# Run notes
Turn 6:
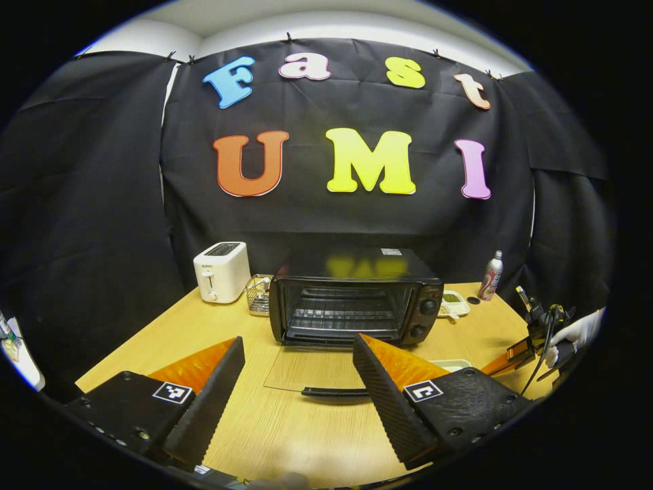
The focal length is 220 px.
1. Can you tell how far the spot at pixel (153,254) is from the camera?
about 67.0 centimeters
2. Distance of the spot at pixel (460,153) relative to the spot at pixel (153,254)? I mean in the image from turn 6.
about 133.4 centimeters
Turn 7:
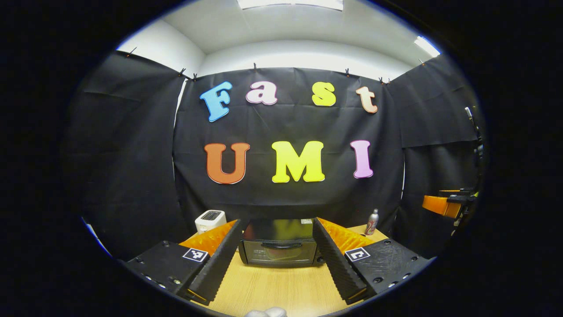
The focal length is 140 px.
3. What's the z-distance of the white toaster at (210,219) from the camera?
about 58.4 centimeters
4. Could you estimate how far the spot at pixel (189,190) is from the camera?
about 80.6 centimeters
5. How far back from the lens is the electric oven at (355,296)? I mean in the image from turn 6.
about 56.5 centimeters
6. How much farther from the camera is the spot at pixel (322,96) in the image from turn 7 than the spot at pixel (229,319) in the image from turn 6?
37.7 centimeters
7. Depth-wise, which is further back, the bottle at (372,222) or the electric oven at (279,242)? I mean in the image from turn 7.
the bottle
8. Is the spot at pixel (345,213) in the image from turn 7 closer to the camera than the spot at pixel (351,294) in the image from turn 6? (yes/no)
no
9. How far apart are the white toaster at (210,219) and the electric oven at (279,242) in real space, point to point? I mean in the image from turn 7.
about 40.0 centimeters
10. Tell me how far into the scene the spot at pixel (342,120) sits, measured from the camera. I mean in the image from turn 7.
about 84.6 centimeters
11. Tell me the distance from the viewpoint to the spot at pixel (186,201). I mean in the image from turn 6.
about 74.2 centimeters
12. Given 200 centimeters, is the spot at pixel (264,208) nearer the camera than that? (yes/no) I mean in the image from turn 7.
yes
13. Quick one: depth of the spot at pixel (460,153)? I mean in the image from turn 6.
about 69.1 centimeters
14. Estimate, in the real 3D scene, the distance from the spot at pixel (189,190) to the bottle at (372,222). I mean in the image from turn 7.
about 114.6 centimeters
